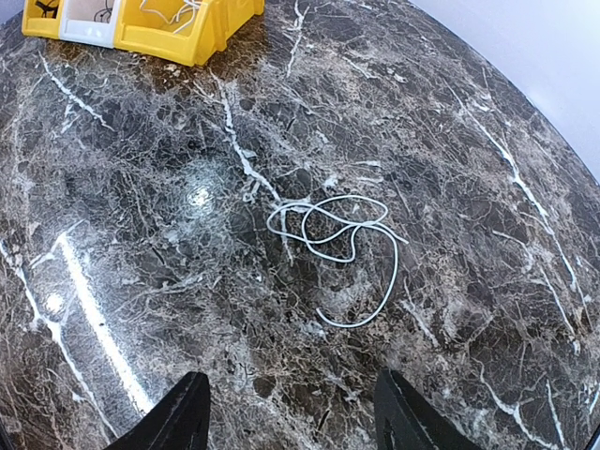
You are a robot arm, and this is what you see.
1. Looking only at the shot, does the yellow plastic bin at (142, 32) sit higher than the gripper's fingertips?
Yes.
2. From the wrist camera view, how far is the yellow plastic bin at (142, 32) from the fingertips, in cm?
The gap is 35.3 cm.
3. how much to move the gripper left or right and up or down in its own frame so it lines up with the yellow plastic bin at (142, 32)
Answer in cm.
It's 15.9 cm left and 15.5 cm up in the gripper's frame.
